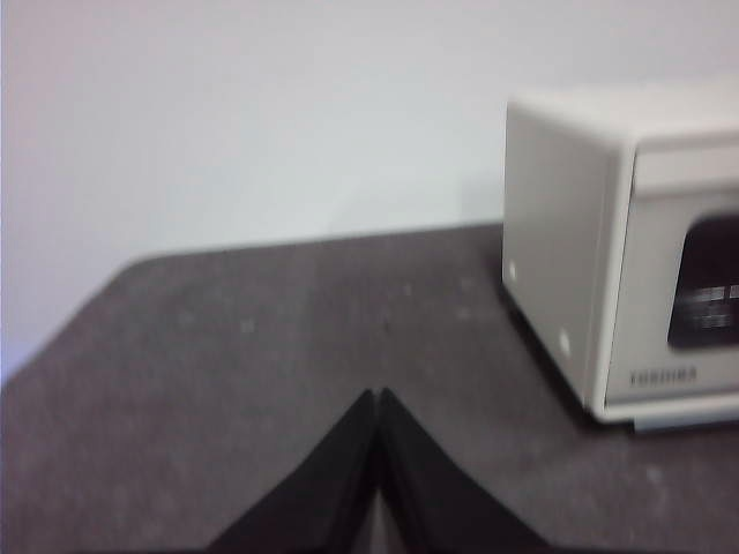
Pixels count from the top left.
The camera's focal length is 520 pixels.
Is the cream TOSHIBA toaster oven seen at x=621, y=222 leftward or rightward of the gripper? right
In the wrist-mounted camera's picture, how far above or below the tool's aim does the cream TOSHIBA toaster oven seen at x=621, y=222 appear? 0.3 centimeters up
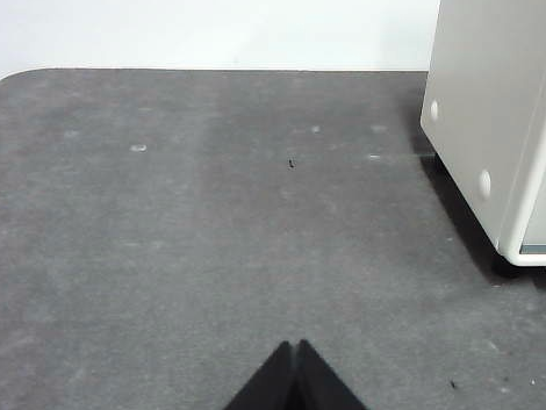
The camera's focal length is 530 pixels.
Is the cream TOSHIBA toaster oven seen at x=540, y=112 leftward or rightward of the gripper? right
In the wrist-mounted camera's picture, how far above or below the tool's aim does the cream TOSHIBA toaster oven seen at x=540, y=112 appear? 3.3 centimeters up
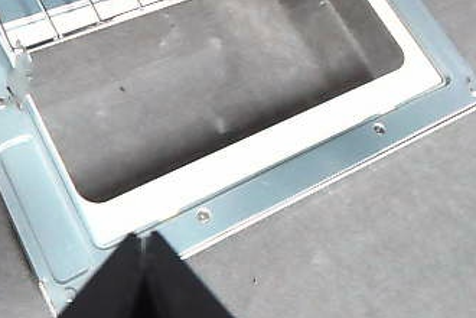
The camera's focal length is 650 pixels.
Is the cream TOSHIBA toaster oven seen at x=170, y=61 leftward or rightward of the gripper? right
